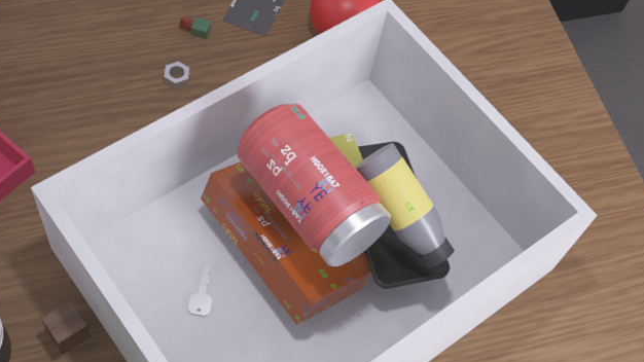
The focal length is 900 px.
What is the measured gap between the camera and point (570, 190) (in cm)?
82.4

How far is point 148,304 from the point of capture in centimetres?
84.5

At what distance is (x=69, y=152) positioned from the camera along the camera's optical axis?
0.919 metres

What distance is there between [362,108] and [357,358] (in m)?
0.285

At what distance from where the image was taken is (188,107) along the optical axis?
0.820 metres

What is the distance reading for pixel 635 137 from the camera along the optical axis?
7.191 feet

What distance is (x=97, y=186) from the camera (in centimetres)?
80.6

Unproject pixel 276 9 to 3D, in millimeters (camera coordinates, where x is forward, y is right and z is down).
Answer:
(1044, -53, -199)

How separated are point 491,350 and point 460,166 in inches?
7.64

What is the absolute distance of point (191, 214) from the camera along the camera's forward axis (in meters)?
0.897

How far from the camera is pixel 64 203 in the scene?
31.17 inches

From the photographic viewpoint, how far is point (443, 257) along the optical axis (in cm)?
80.8

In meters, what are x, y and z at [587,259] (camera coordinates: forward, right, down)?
(0.928, 0.274, 0.081)

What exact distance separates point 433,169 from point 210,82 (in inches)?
10.26

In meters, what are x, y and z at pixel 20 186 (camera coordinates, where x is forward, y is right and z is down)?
(0.893, -0.302, 0.006)
